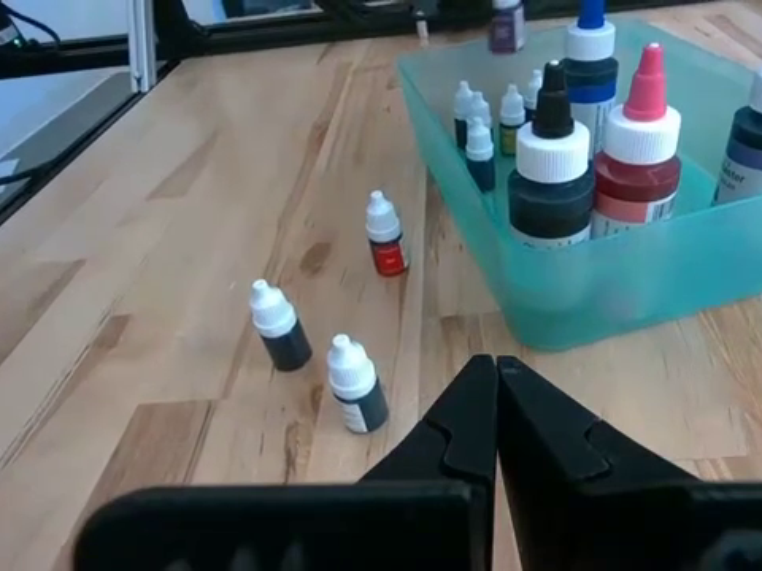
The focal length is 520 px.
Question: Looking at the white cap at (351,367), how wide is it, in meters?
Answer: 0.017 m.

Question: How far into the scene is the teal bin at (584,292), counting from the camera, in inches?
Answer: 8.1 in.

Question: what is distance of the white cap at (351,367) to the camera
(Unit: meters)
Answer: 0.196 m.

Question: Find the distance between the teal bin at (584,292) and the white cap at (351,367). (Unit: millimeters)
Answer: 96 mm.

